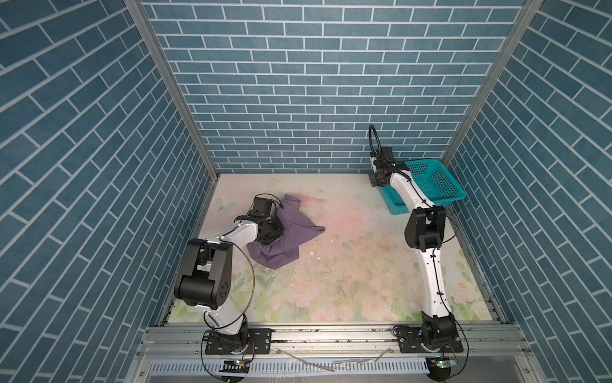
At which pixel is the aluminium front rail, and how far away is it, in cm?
(513, 341), 77.4 cm
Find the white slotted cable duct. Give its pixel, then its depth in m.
(340, 367), 0.715 m
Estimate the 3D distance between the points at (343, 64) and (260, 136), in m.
0.475
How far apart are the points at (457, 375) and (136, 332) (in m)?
0.983
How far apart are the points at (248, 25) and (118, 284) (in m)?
0.873
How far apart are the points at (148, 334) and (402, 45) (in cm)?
129.1
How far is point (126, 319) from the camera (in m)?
0.688
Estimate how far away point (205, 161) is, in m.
1.177
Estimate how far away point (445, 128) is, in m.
1.068
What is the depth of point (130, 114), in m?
0.707
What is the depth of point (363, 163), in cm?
122.0
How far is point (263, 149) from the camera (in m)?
1.156
